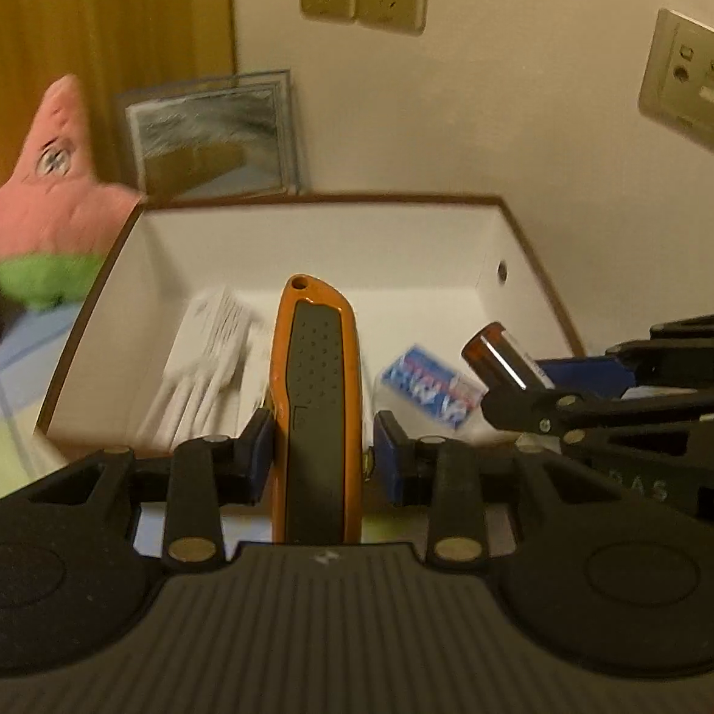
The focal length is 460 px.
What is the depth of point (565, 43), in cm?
28.2
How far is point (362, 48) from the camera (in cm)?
42.7
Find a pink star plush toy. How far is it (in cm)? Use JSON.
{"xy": [53, 190], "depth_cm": 38.0}
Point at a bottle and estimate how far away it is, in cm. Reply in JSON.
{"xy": [500, 352], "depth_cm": 18.2}
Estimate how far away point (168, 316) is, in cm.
43.6
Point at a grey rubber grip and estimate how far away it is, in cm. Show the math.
Position in the image: (316, 403)
Endpoints: (289, 423), (343, 423)
Span in pixels = 343 − 289 = 54 px
Real span ≈ 1.8 cm
Depth = focal length × real span ÷ span in pixels = 460 × 1.8 ÷ 54 = 15.3 cm
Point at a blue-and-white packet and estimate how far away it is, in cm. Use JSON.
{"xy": [430, 388], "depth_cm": 34.3}
